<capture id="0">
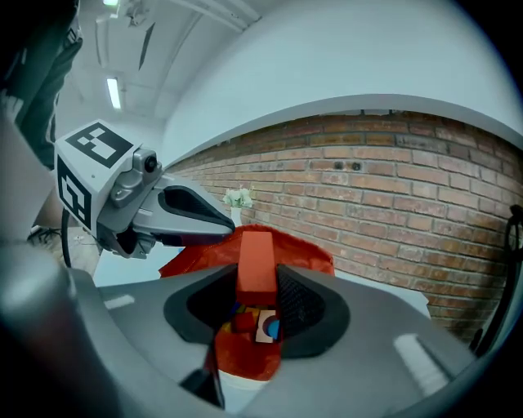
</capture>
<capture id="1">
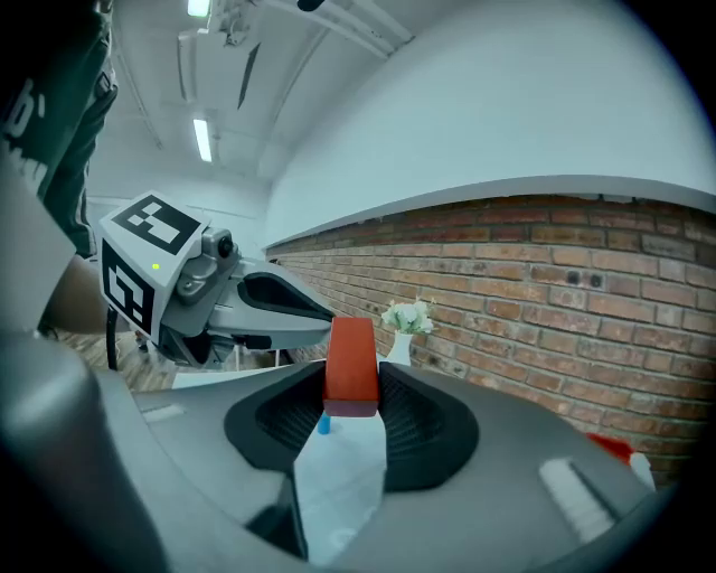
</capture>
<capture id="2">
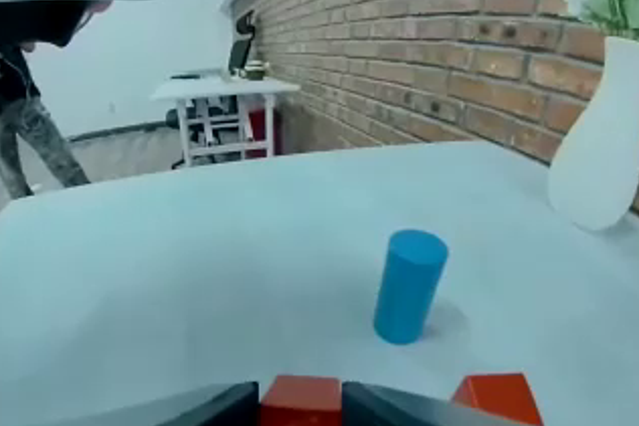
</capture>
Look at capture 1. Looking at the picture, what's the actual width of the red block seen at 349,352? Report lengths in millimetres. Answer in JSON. {"value_mm": 30}
